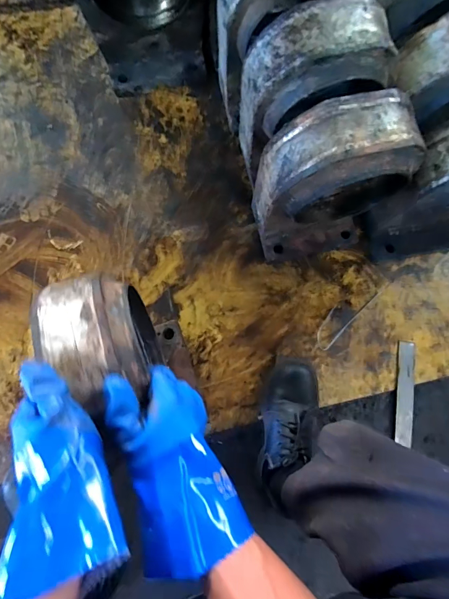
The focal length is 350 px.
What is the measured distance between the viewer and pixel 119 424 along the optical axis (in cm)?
33.6

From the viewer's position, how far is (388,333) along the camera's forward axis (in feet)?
2.434

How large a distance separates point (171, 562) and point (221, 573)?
0.047m

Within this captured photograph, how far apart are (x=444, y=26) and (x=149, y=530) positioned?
735mm

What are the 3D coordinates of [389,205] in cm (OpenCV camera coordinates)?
(31.9, -18.1, 66.6)

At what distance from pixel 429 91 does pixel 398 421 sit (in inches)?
23.93

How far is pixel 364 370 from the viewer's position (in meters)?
0.730

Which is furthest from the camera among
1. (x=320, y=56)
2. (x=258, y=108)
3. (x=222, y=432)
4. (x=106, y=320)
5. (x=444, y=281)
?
(x=444, y=281)

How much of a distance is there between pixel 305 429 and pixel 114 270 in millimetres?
479

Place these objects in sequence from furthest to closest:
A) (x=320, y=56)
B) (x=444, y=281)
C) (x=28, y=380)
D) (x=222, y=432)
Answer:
(x=444, y=281)
(x=222, y=432)
(x=320, y=56)
(x=28, y=380)

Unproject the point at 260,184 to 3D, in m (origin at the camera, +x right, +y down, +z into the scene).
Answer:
(0.062, -0.199, 0.596)

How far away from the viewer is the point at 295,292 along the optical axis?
0.729 meters

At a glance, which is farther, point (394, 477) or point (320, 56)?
point (320, 56)

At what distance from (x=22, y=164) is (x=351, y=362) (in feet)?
2.639

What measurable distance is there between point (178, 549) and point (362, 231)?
66.3 cm

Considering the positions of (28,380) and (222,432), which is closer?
(28,380)

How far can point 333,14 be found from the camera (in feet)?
1.490

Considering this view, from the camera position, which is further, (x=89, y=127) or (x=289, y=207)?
(x=89, y=127)

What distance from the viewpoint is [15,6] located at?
77.1 cm

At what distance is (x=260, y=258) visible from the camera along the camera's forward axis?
0.730 metres

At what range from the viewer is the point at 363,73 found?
475mm

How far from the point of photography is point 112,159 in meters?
0.736

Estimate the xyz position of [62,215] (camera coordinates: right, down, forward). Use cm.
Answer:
(-33.4, -17.4, 71.3)
